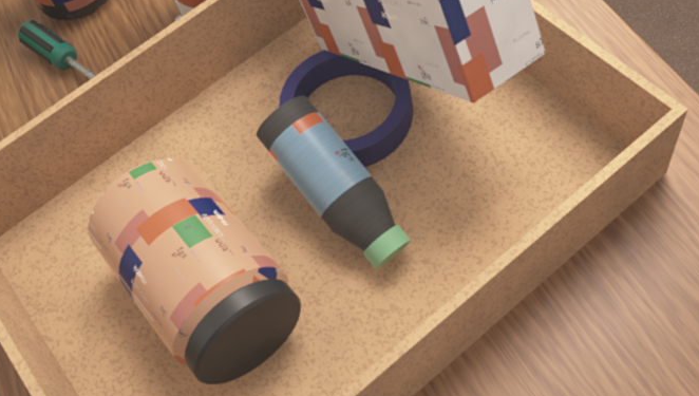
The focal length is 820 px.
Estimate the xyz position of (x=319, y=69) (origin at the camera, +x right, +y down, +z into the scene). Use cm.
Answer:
(-2.3, -9.8, 61.9)

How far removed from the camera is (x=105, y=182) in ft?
2.04

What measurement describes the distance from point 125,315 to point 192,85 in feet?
0.61

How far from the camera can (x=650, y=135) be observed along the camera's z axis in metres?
0.48

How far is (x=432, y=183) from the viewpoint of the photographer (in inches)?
22.67

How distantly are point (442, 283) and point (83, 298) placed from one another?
0.821 ft

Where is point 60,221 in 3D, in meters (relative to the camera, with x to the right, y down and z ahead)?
(-0.215, 0.017, 0.610)

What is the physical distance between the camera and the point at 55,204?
2.030 ft

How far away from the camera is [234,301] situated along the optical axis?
18.38 inches

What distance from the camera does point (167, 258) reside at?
1.590 ft

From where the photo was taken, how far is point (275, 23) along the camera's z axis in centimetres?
65.2

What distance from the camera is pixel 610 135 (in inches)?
22.42

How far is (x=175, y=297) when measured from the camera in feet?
1.56

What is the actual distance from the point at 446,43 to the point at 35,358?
1.023ft

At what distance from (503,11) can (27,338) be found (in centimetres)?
35.7

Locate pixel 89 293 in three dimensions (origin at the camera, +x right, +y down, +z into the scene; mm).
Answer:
(-182, 67, 577)

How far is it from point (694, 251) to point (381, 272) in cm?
20.2
